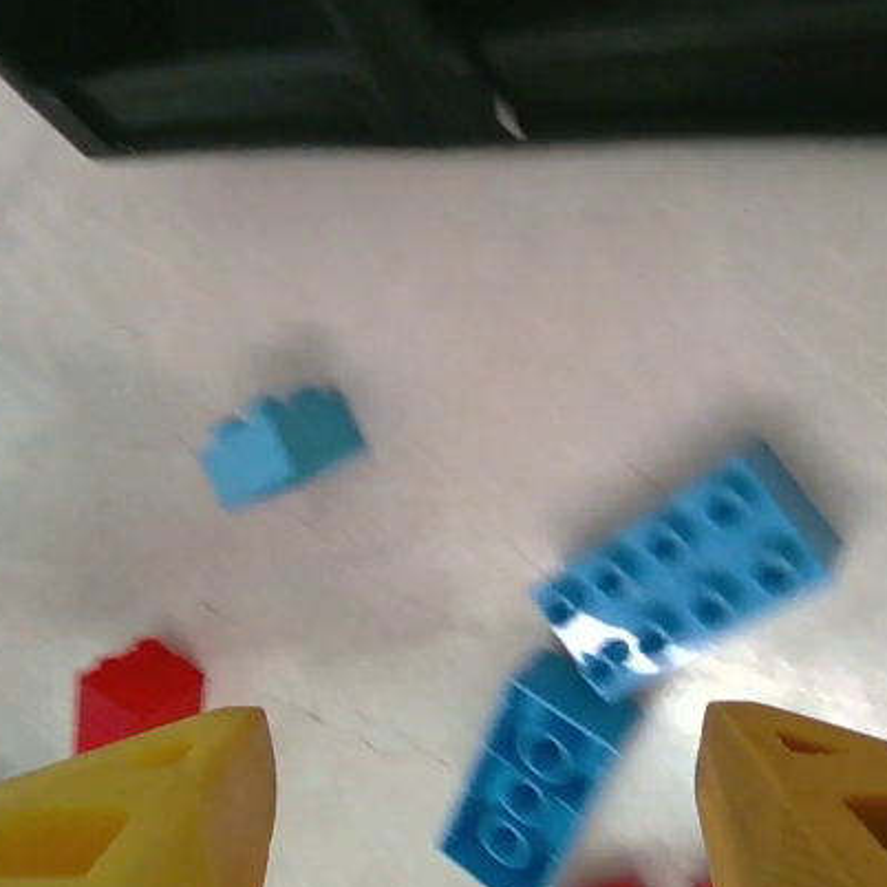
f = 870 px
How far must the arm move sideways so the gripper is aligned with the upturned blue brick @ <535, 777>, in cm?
right: 1.5 centimeters
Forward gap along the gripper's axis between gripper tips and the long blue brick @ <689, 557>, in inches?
3.4 inches
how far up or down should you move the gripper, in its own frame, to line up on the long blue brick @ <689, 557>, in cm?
down: 3.4 centimeters
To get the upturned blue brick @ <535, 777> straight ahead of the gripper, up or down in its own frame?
down
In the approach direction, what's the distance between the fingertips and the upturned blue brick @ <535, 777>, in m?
0.090 meters
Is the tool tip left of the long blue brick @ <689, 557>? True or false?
true
